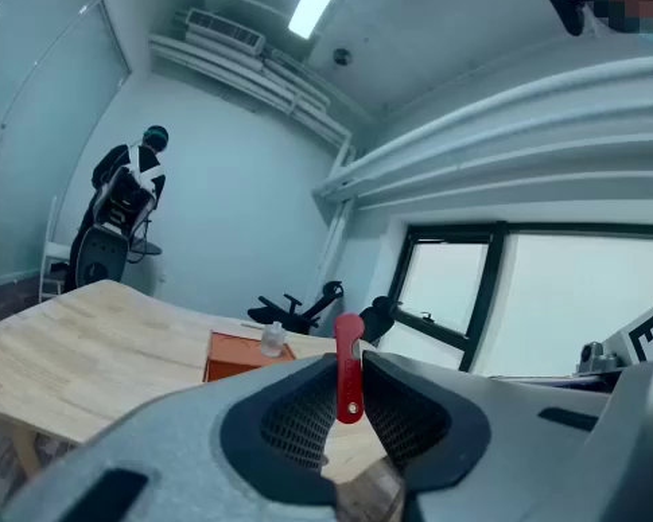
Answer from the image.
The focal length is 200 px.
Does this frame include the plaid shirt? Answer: No.
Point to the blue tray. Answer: Not found.
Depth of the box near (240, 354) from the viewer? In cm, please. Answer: 49
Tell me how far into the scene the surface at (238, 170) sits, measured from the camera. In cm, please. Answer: 216
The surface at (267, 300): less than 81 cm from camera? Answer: No.
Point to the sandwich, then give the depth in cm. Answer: Not visible.
